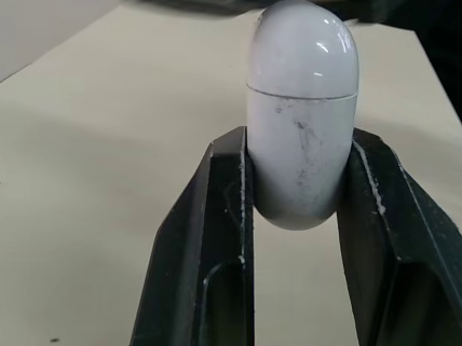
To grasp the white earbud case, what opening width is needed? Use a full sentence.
From the image, the width of the white earbud case is estimated at 0.8 inches.

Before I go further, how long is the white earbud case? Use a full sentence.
The longest side of the white earbud case is approximately 1.7 inches.

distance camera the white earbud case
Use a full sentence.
The camera sees the white earbud case at a depth of 2.9 inches.

